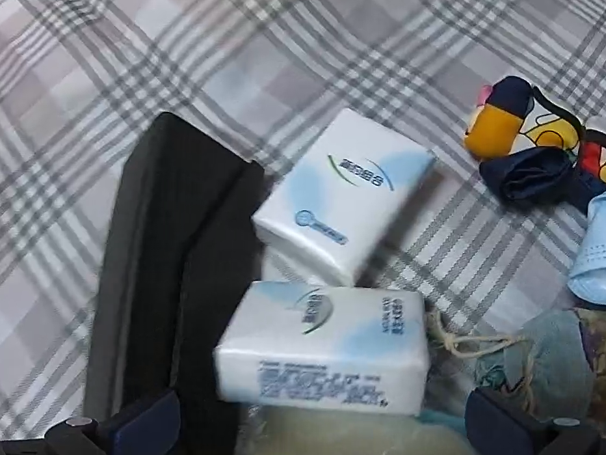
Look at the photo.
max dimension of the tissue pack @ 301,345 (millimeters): 74
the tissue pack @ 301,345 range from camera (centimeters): 16
